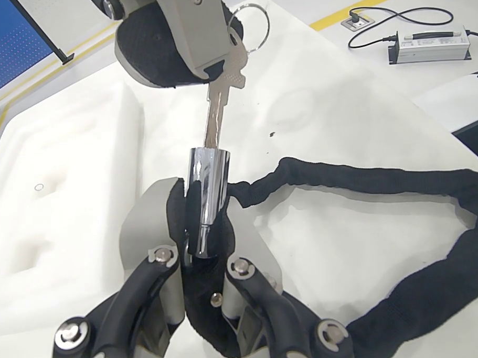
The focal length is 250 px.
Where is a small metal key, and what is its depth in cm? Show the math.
Pixel: (231, 77)
Edges: (204, 146), (242, 42)
Size in the image = sqrt((242 - 204)**2 + (146 - 42)**2) = 111 px
True size ~ 5.2 cm
Distance = focal length * true size / size in the image = 250 * 5.2 / 111 = 11.7 cm
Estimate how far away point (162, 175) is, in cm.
28.9
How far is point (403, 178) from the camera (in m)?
0.177
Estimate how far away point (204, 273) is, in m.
0.115
